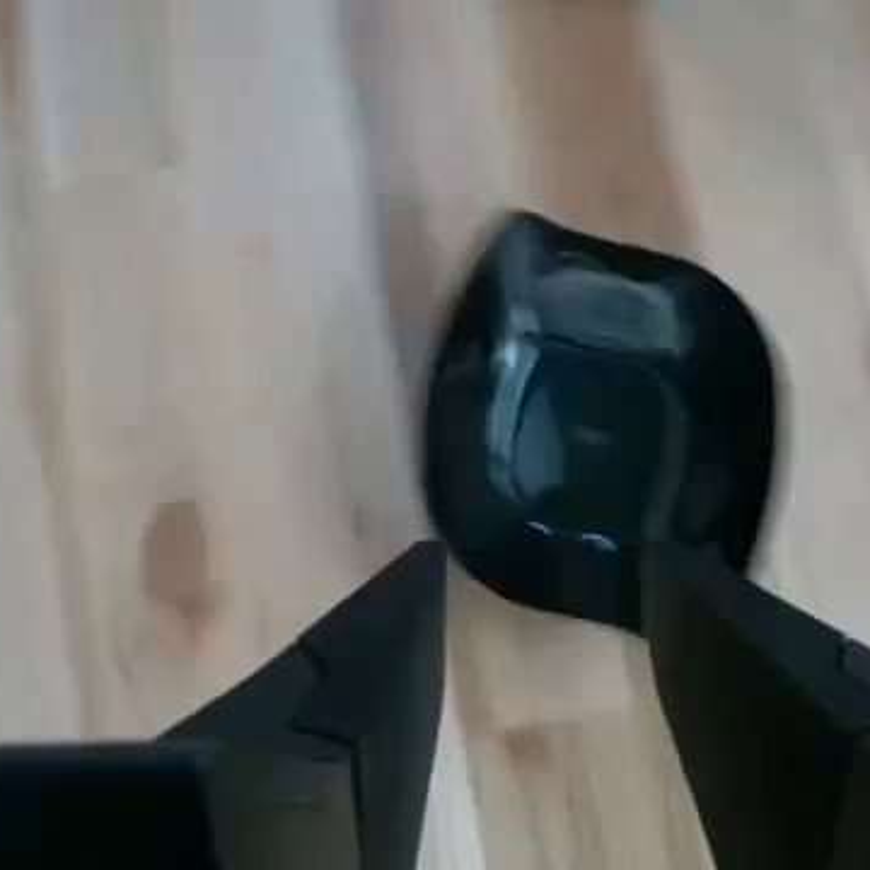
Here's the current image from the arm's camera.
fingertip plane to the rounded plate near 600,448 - 7 cm
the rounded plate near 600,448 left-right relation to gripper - right
